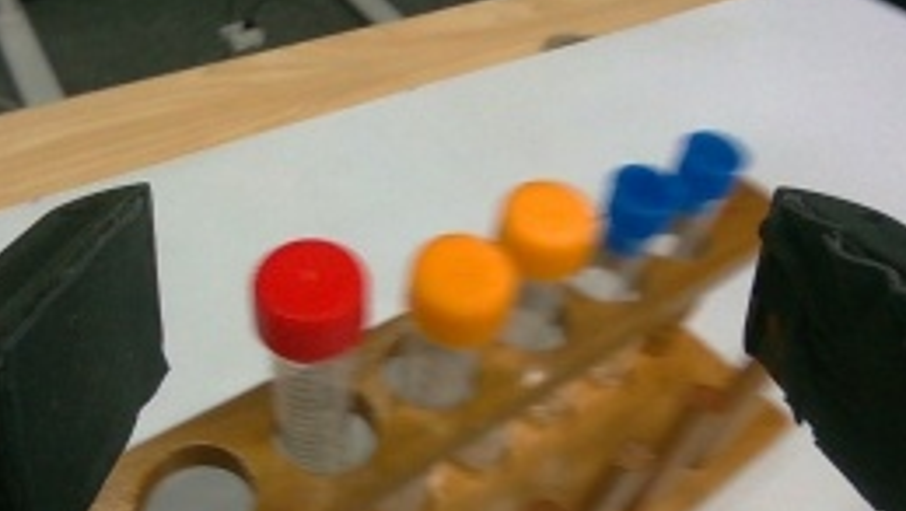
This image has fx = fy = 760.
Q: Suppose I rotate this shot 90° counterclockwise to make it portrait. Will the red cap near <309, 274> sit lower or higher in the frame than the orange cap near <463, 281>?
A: lower
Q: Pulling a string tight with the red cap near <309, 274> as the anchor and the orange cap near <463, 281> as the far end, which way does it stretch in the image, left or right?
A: right
